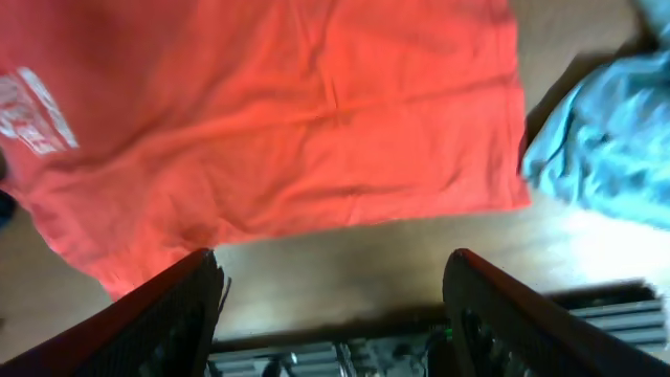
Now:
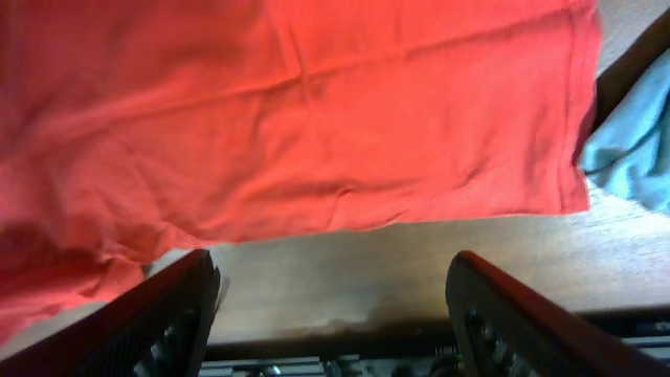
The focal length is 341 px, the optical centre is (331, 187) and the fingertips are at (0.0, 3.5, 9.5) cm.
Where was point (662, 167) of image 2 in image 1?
[568, 170]
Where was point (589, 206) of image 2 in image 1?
[530, 202]
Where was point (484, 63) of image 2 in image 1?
[454, 107]
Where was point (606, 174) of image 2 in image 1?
[537, 178]
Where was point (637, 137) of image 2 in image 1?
[551, 151]
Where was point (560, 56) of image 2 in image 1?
[501, 103]
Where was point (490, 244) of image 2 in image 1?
[468, 236]
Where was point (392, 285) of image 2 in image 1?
[392, 275]
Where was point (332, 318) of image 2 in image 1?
[343, 308]
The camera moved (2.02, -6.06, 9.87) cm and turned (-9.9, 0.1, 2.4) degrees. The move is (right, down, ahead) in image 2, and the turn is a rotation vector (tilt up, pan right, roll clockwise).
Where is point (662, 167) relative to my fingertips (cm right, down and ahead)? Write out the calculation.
In image 1: (568, 170)
Lens distortion: small
With the camera's turn undone = (568, 170) rotated by (9.9, -0.1, -2.4) degrees = (571, 100)
Disparity in x = 571 - 662 = -91 px
Pixels from centre = 571 - 331 = 240 px
Depth = (focal length × move right - pixels from centre × move ahead) / disparity = (341 × 2.02 - 240 × 9.87) / (-91) = (688.82 - 2368.8) / (-91) = -1679.98 / (-91) = 18.5 cm
Right of the camera = (x - centre x) × depth / focal length = (662 - 331) × 18.5 / 341 = 18.0 cm
Down from the camera = (y - centre y) × depth / focal length = (167 - 187) × 18.5 / 341 = -1.1 cm
From the fingertips = (right, down, depth) - fingertips = (18.0, -1.1, 18.5) - (0.0, 3.5, 9.5) = (18.0, -4.6, 9.0) cm
Would closing now pinch that exact spot? no
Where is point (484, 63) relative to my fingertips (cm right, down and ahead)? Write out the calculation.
In image 1: (454, 107)
Lens distortion: small
With the camera's turn undone = (454, 107) rotated by (9.9, -0.1, -2.4) degrees = (456, 36)
Disparity in x = 456 - 484 = -28 px
Pixels from centre = 456 - 331 = 125 px
Depth = (focal length × move right - pixels from centre × move ahead) / disparity = (341 × 2.02 - 125 × 9.87) / (-28) = (688.82 - 1233.75) / (-28) = -544.93 / (-28) = 19.5 cm
Right of the camera = (x - centre x) × depth / focal length = (484 - 331) × 19.5 / 341 = 8.7 cm
Down from the camera = (y - centre y) × depth / focal length = (63 - 187) × 19.5 / 341 = -7.1 cm
From the fingertips = (right, down, depth) - fingertips = (8.7, -7.1, 19.5) - (0.0, 3.5, 9.5) = (8.7, -10.6, 10.0) cm
Would closing now pinch that exact spot? no
